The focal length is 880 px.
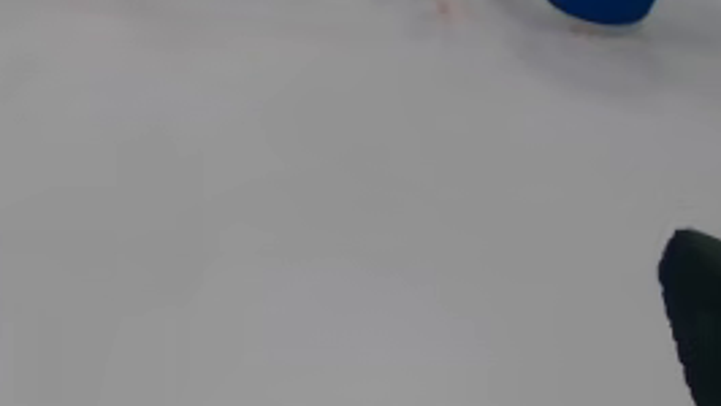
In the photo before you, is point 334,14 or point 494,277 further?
point 334,14

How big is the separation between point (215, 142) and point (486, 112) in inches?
5.28

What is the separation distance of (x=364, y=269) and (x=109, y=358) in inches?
4.09

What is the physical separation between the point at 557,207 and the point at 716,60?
0.607 feet

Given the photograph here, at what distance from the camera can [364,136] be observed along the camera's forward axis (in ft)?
1.341

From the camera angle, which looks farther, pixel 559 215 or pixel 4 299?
pixel 559 215

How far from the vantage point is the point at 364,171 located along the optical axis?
0.386 metres

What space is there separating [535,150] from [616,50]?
4.86 inches

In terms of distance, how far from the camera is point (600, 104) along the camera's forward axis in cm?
46.0

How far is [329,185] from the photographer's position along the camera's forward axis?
37.6 centimetres

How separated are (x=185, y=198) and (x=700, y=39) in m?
0.329

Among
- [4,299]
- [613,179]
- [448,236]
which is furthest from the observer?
[613,179]

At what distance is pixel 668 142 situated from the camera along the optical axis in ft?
1.450

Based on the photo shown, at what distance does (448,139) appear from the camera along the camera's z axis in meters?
0.417

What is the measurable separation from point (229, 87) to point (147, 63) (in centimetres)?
4.4

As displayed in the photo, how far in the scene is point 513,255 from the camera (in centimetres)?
35.9

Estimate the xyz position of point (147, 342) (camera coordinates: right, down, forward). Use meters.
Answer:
(-0.073, 0.048, 0.292)

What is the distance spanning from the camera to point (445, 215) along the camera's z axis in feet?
1.223

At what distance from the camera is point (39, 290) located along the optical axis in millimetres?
302

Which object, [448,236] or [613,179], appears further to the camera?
[613,179]

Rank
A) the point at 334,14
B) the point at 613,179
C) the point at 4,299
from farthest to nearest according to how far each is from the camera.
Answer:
the point at 334,14
the point at 613,179
the point at 4,299

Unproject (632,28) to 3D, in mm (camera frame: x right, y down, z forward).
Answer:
(152, -97, 530)

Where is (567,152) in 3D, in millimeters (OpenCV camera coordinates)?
(94, -22, 423)
